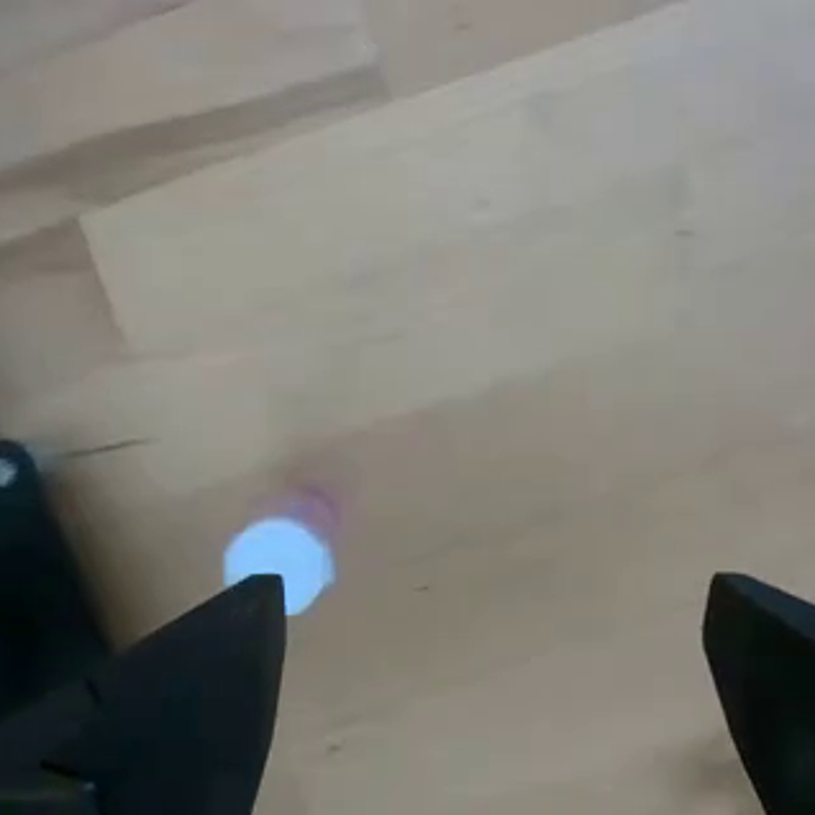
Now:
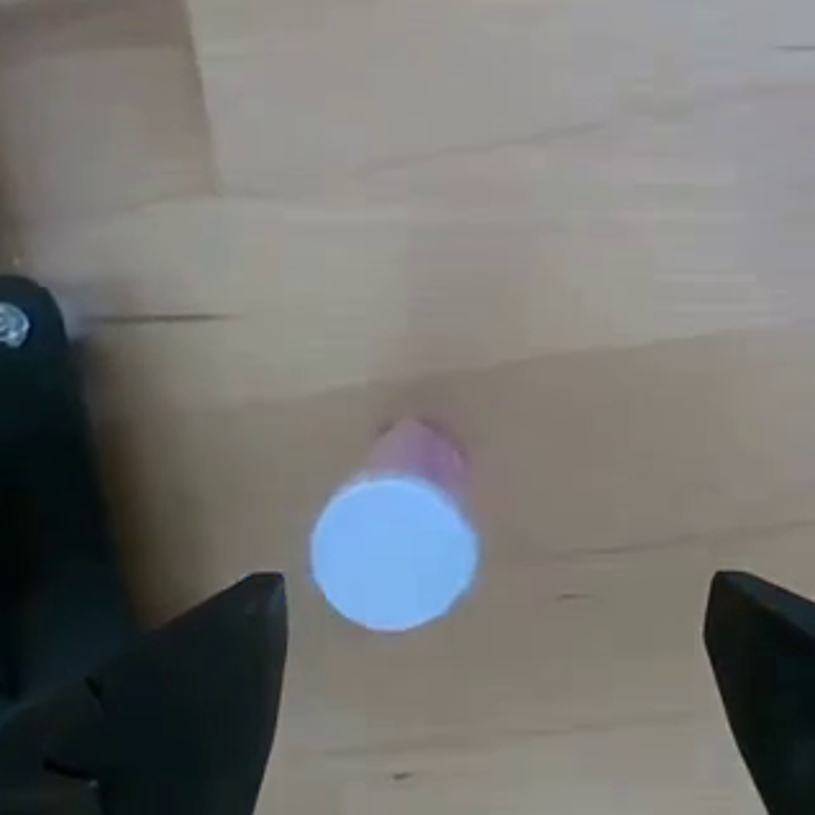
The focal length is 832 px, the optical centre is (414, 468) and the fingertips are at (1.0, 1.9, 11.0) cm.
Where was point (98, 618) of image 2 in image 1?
[87, 662]
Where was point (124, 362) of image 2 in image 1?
[81, 483]
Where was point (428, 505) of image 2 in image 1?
[297, 543]
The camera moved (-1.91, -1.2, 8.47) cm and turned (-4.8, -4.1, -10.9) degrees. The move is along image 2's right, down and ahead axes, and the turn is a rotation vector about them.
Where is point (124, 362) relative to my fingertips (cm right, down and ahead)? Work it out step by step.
Match in image 1: (81, 483)
Lens distortion: small
With the camera's turn undone = (81, 483) rotated by (4.8, 4.1, 10.9) degrees = (156, 358)
Parallax in x = 156 - 124 = 32 px
Pixels from centre = 156 - 414 = -258 px
Depth = (focal length × move right - pixels from centre × move ahead) / parallax = (832 × (-1.91) - (-258) × 8.47) / 32 = (-1589.12 - (-2185.26)) / 32 = 596.14 / 32 = 18.6 cm
Right of the camera = (x - centre x) × depth / focal length = (124 - 414) × 18.6 / 832 = -6.5 cm
Down from the camera = (y - centre y) × depth / focal length = (362 - 468) × 18.6 / 832 = -2.4 cm
Offset = (right, down, depth) - fingertips = (-6.5, -2.4, 18.6) - (1.0, 1.9, 11.0) = (-7.5, -4.3, 7.6) cm
Is that point where the fingertips would close? no
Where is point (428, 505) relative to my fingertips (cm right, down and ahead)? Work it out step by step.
Match in image 1: (297, 543)
Lens distortion: small
With the camera's turn undone = (297, 543) rotated by (4.8, 4.1, 10.9) degrees = (352, 456)
Parallax in x = 352 - 428 = -76 px
Pixels from centre = 352 - 414 = -62 px
Depth = (focal length × move right - pixels from centre × move ahead) / parallax = (832 × (-1.91) - (-62) × 8.47) / (-76) = (-1589.12 - (-525.14)) / (-76) = -1063.98 / (-76) = 14.0 cm
Right of the camera = (x - centre x) × depth / focal length = (428 - 414) × 14.0 / 832 = 0.2 cm
Down from the camera = (y - centre y) × depth / focal length = (505 - 468) × 14.0 / 832 = 0.6 cm
Offset = (right, down, depth) - fingertips = (0.2, 0.6, 14.0) - (1.0, 1.9, 11.0) = (-0.8, -1.3, 3.0) cm
Is that point where the fingertips would close? no
